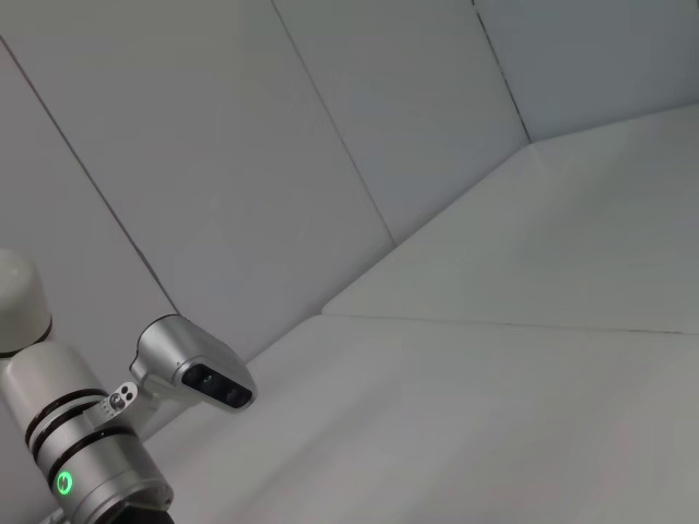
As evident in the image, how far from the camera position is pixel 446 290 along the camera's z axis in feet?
2.824

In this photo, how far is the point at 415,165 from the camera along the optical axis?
1171mm

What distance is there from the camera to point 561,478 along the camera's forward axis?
46.0cm

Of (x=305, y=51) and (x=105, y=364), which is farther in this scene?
(x=305, y=51)

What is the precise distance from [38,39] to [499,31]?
75.8 centimetres

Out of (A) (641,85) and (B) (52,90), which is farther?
(A) (641,85)

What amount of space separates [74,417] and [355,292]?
0.630m

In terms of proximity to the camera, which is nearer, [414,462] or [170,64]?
[414,462]

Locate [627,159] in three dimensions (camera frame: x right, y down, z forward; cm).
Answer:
(38.7, -15.1, 95.3)

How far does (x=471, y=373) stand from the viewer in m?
0.643

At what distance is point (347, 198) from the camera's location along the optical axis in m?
1.104

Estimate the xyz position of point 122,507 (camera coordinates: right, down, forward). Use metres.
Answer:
(-0.144, 0.149, 0.412)

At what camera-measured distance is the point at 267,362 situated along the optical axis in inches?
37.94

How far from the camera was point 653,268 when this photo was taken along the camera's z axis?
0.651 m

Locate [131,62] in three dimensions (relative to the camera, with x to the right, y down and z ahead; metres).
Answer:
(-0.308, -0.278, 0.916)

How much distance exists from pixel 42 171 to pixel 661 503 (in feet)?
2.613

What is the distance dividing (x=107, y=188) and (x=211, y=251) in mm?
168

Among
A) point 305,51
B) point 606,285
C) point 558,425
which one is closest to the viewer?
point 558,425

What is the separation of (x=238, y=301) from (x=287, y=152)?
0.812 ft

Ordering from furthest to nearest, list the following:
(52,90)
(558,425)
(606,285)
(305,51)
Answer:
(305,51) → (52,90) → (606,285) → (558,425)

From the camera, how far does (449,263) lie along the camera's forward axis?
94.3 cm

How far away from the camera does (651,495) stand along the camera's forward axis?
0.410 meters

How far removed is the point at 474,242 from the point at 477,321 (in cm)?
25.0
